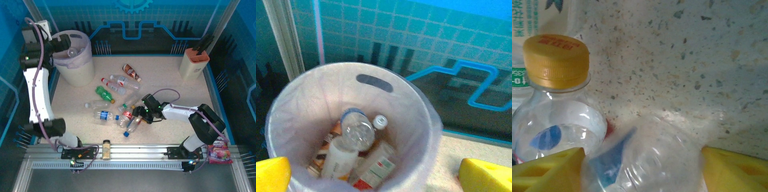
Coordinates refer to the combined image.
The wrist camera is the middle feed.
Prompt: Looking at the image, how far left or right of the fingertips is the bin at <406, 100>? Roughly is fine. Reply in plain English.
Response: 65 mm to the right or so.

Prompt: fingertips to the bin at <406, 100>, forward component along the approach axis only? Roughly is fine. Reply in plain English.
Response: 244 mm from the fingertips.

